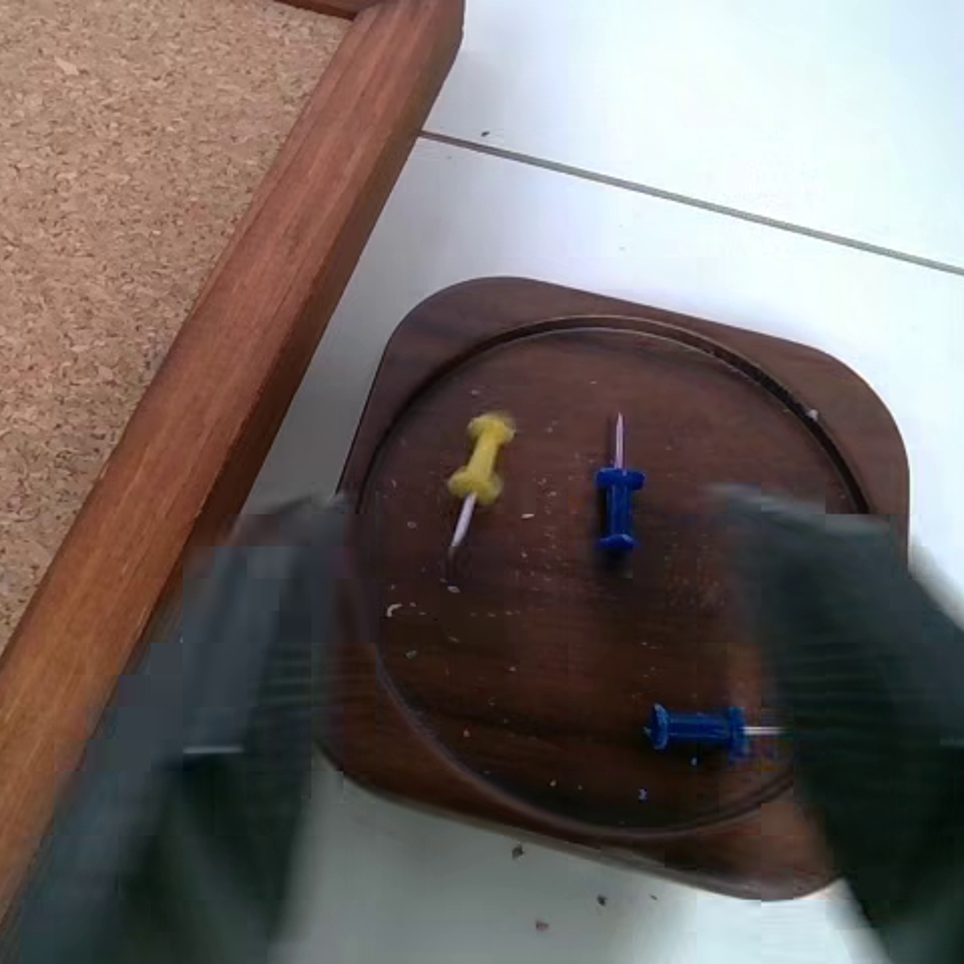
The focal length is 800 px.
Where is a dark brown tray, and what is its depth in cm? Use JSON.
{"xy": [531, 683], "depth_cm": 13.2}
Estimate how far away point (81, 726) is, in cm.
11.1
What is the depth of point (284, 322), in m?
0.141
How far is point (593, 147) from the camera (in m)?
0.185
